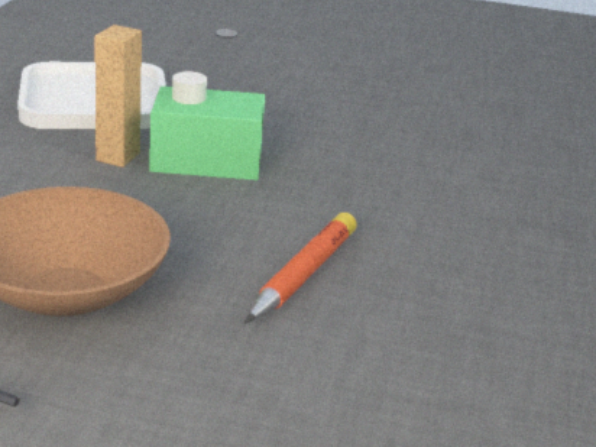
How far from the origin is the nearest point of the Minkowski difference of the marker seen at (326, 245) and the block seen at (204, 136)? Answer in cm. 7.8
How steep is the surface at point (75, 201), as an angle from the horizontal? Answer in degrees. 63
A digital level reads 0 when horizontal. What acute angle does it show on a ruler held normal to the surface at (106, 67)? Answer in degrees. 0
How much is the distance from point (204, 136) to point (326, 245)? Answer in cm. 13.1
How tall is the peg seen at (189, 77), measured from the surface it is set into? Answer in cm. 1.4
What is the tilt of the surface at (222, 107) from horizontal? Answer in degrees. 0
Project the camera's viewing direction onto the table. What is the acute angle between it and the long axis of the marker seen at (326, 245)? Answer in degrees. 24
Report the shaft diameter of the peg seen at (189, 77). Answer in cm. 2.3
